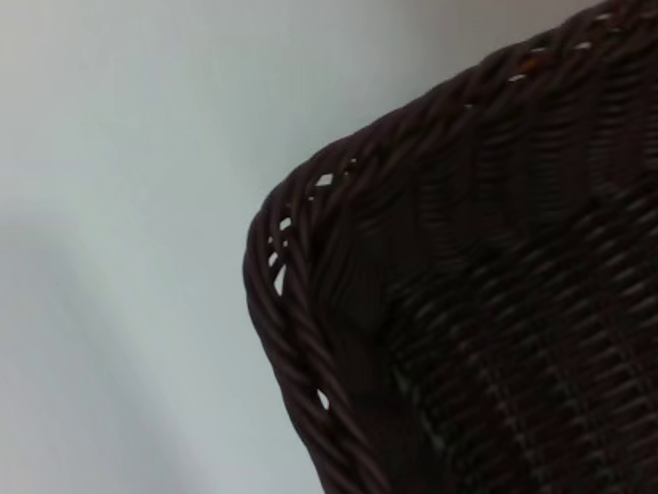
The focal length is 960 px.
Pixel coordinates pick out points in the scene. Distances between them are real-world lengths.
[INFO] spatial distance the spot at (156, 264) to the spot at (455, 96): 142 mm
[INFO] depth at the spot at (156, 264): 346 mm
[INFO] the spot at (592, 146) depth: 295 mm
